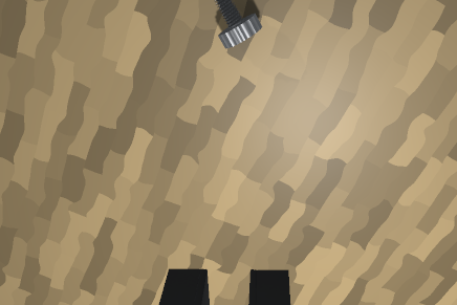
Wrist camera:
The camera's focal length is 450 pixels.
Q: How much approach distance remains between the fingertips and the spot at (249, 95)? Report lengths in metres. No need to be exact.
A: Around 0.33 metres to go.
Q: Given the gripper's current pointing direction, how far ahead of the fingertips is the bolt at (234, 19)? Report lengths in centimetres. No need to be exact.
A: 31 centimetres or so.
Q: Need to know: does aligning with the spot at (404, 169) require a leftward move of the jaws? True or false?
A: false
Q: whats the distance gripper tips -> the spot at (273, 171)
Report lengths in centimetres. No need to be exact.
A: 36 centimetres.
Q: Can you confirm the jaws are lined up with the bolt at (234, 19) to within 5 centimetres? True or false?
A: true
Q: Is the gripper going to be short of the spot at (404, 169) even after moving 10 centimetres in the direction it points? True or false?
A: true
